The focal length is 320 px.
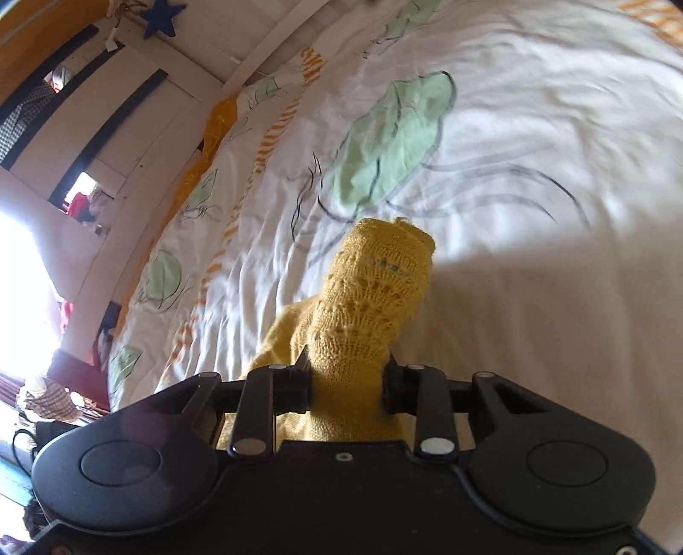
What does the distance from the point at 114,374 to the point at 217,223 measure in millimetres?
442

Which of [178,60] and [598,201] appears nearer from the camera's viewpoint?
[598,201]

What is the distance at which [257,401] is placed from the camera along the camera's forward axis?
7.6 cm

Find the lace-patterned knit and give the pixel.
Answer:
(367,295)

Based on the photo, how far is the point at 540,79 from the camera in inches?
8.24

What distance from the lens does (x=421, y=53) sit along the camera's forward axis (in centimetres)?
42.2

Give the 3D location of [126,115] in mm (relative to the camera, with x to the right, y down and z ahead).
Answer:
(-830, -622, 879)

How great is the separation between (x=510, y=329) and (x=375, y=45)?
778mm

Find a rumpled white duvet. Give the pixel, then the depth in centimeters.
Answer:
(534, 192), 18.1 centimeters

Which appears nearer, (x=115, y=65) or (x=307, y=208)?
(x=307, y=208)

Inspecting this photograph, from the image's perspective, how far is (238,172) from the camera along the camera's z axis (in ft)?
2.505

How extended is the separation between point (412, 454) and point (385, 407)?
0.033m

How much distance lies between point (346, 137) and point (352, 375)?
1.468ft

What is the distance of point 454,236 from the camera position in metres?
0.220

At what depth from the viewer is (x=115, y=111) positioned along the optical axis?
83.8cm

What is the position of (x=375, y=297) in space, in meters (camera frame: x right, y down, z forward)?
(0.011, 0.006, 0.113)

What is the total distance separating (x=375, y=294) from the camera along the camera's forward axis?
0.372 ft

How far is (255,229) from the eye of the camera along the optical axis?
21.18 inches

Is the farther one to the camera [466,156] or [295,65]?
[295,65]
